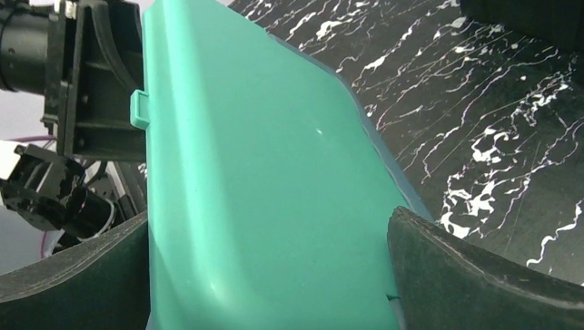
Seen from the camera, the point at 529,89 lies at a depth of 0.402 metres.
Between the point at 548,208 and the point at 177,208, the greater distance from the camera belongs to the point at 548,208.
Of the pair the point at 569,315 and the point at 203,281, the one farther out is the point at 203,281.
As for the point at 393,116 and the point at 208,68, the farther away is the point at 393,116.
